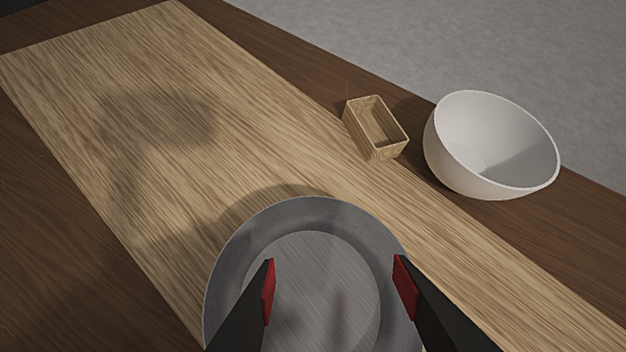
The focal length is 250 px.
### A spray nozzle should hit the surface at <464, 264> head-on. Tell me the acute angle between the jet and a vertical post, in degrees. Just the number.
0

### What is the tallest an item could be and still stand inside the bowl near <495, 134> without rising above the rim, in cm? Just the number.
5.3

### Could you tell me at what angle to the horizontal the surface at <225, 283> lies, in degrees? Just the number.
68

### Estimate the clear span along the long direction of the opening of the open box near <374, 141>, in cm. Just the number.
6.5

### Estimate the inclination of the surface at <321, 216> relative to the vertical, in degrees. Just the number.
25

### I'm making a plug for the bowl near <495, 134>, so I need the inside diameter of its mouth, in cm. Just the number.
11.0

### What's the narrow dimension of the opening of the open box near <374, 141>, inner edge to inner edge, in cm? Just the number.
3.8

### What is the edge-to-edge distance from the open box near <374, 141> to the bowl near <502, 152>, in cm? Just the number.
1.3

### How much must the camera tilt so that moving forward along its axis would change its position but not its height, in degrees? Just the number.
60

